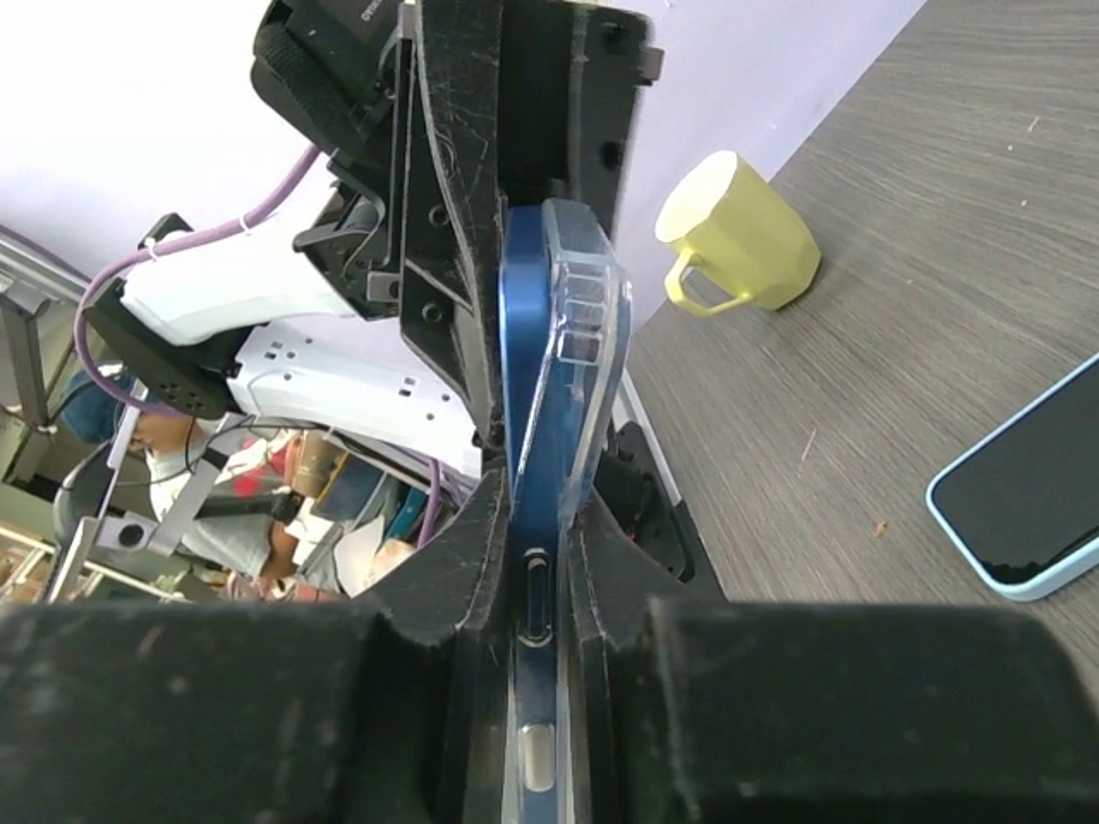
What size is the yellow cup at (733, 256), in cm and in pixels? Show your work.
Actual span ≈ 12.1 cm
Edges: (671, 194), (782, 304)
Apparent span = √((782 - 671)² + (304 - 194)²) = 156 px
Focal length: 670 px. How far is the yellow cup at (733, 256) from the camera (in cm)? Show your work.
Distance = focal length · actual span / apparent span = 670 · 12.1 / 156 = 52.0 cm
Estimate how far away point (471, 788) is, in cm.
7.1
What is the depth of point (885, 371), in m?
0.413
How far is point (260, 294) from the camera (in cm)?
39.0
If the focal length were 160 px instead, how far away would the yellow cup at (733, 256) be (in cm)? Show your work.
Distance = focal length · actual span / apparent span = 160 · 12.1 / 156 = 12.4 cm
